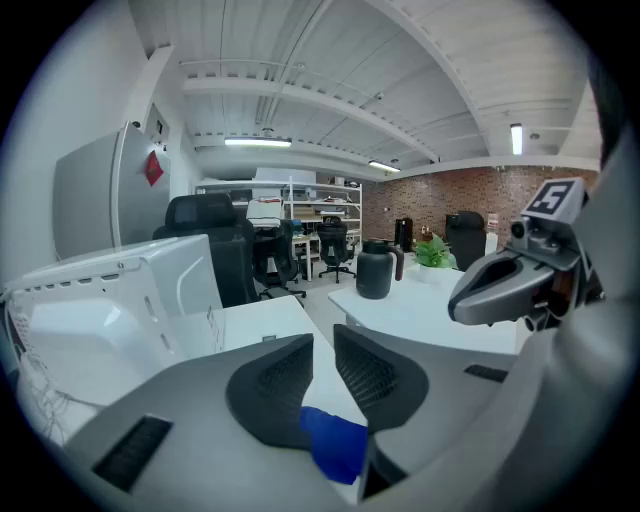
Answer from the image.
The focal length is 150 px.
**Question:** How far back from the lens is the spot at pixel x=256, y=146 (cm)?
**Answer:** around 277.3cm

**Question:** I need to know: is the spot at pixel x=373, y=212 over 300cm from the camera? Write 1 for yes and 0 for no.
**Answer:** 1

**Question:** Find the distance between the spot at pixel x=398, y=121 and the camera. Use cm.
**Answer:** around 211.7cm

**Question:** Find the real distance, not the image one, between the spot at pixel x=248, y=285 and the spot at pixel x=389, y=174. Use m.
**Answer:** around 5.675m

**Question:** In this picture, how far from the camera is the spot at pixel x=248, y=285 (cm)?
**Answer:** around 75.3cm

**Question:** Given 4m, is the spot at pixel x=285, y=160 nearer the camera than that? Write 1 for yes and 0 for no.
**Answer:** 1

